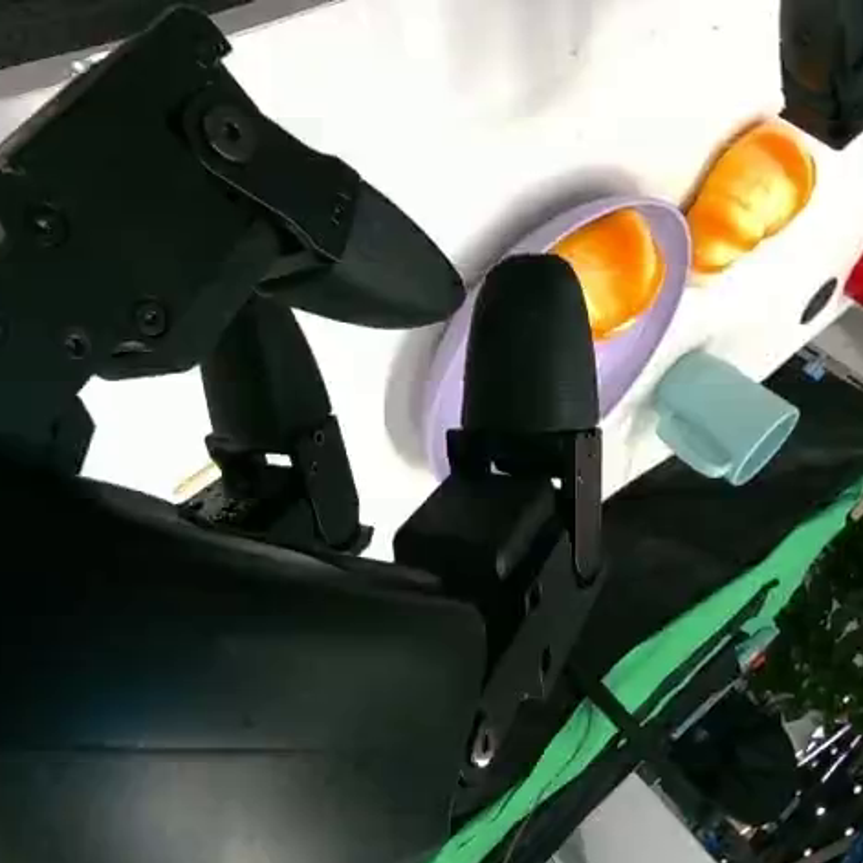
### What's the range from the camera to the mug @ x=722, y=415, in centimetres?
I'd estimate 56.5 cm.

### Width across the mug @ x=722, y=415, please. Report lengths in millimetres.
Roughly 116 mm.

